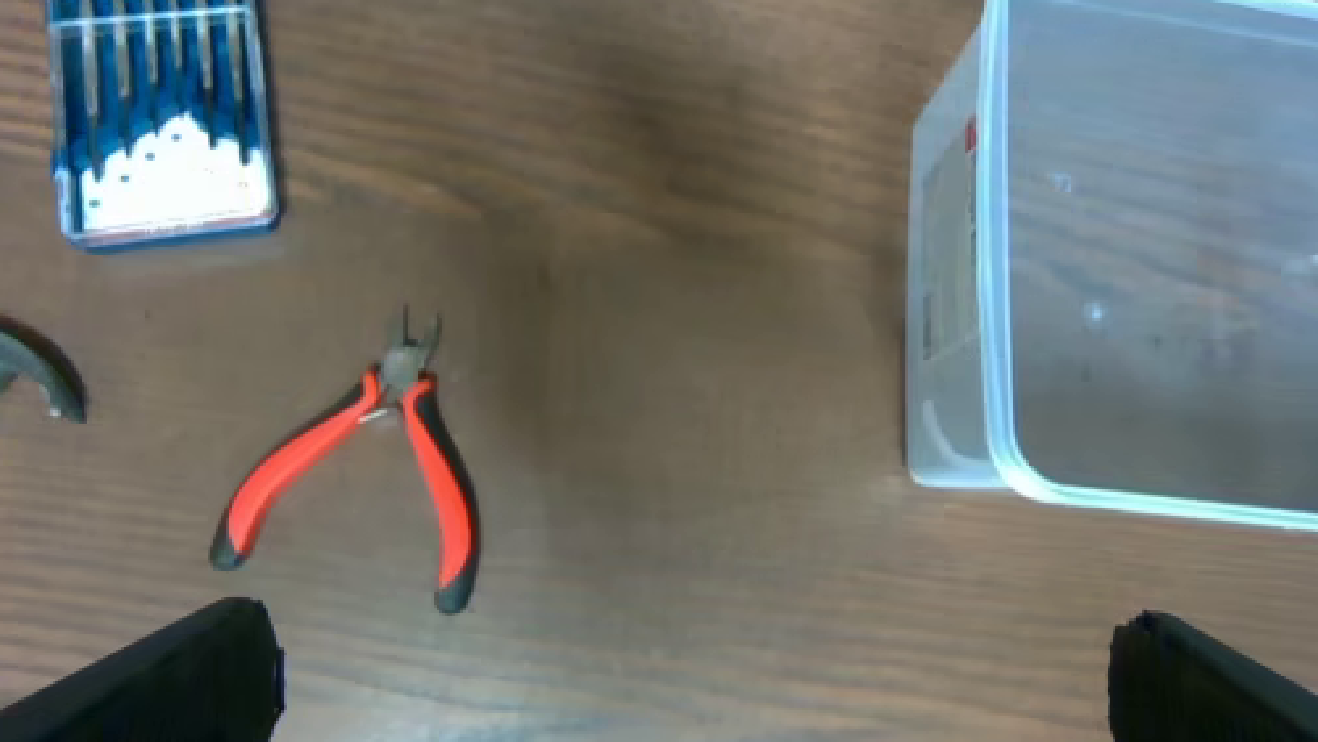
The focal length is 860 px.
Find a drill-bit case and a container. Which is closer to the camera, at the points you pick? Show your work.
Drill-bit case: pixel (156, 61), depth: about 32.2 cm
Container: pixel (1221, 196), depth: about 38.8 cm
Comparison: 32.2 < 38.8
Closer: drill-bit case
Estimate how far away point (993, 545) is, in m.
0.336
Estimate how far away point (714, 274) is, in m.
0.344
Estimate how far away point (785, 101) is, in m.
0.367
